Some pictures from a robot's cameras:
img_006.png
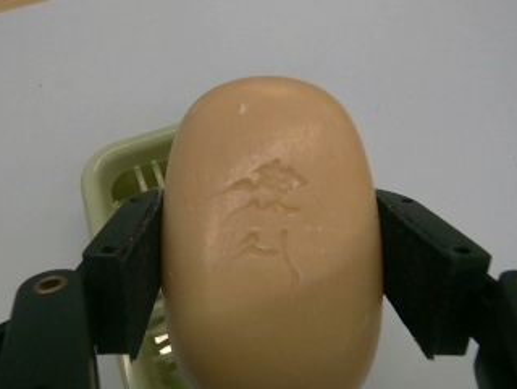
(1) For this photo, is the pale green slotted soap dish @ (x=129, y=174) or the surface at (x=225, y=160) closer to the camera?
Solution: surface at (x=225, y=160)
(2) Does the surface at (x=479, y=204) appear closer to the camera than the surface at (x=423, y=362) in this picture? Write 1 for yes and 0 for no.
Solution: 0
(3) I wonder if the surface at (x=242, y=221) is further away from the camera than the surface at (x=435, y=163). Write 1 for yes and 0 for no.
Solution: 0
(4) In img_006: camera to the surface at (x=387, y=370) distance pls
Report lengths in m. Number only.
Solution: 0.153
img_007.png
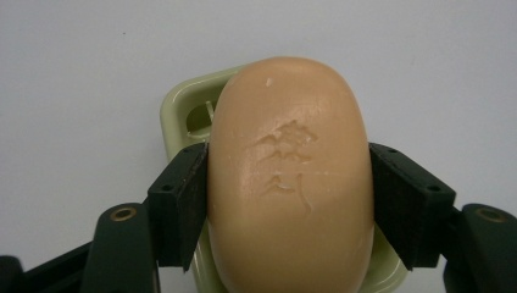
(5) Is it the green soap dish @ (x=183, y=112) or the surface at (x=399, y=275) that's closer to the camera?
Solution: surface at (x=399, y=275)
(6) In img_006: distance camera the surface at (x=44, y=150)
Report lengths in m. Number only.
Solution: 0.194
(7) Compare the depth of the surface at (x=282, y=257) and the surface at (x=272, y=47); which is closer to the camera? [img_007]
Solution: surface at (x=282, y=257)
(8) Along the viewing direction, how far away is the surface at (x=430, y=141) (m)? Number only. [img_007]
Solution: 0.159
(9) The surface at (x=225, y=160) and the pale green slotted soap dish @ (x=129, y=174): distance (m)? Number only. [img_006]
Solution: 0.102
